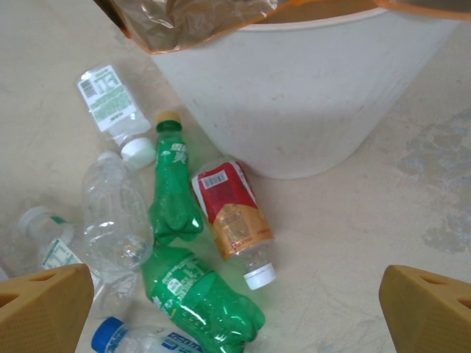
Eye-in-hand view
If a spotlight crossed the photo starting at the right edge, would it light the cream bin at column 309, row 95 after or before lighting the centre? before
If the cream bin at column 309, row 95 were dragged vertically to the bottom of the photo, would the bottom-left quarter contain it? no
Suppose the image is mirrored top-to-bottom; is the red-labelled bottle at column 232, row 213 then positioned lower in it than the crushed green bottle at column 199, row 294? yes
